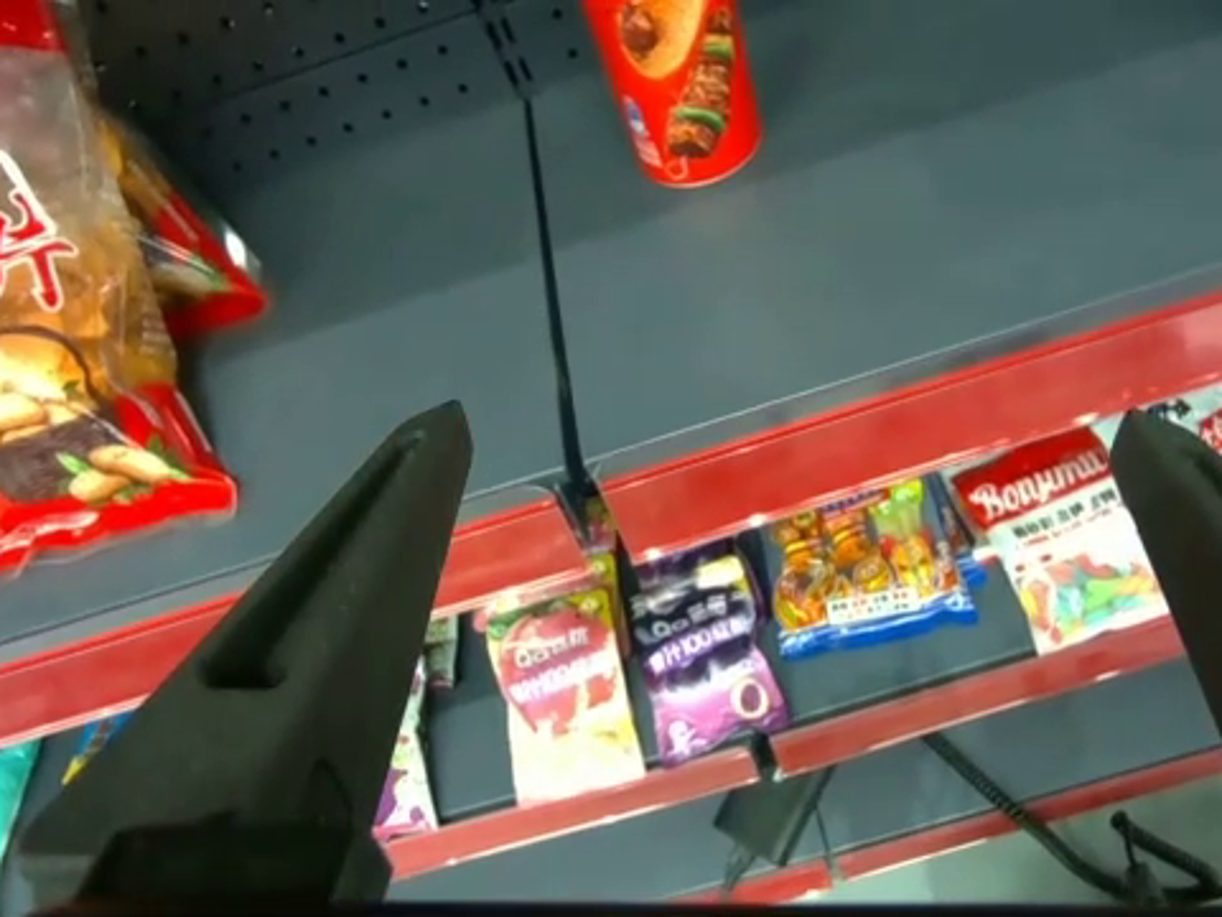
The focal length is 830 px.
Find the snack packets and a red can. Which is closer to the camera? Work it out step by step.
Snack packets: at (877, 561), depth ≈ 68.8 cm
Red can: at (673, 92), depth ≈ 37.1 cm
Compare the depths: 37.1 < 68.8
Closer to the camera: red can
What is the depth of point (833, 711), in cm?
66.7
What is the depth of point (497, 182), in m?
0.453
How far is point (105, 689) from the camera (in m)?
0.360
